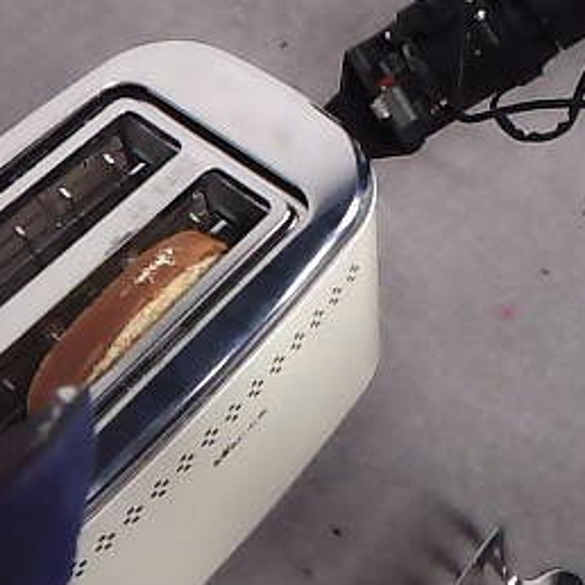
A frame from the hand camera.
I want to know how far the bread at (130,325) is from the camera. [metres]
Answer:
0.395
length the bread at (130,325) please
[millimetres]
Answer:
96
